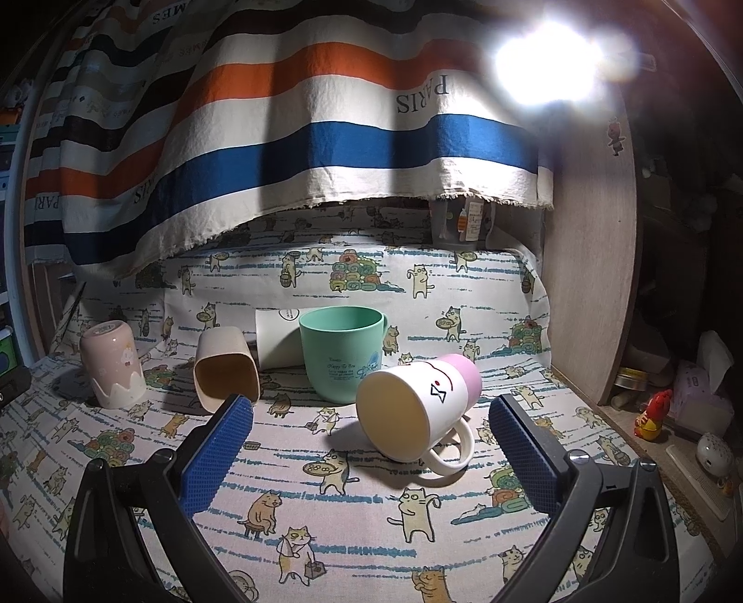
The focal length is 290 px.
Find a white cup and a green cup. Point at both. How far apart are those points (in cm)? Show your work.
White cup: at (411, 405), depth ≈ 19.5 cm
Green cup: at (342, 337), depth ≈ 26.3 cm
Offset in the image plane ≈ 7.0 cm
Depth offset = 26.3 - 19.5 = 6.8 cm
Total distance = sqrt(offset in the image plane^2 + depth offset^2) = sqrt(7.0^2 + 6.8^2) = 9.8 cm
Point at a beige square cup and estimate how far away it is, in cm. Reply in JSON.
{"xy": [225, 369], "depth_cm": 31.8}
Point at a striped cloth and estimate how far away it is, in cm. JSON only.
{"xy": [184, 122], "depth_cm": 26.0}
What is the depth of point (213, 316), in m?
0.42
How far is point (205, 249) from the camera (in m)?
0.44
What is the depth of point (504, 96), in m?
0.28
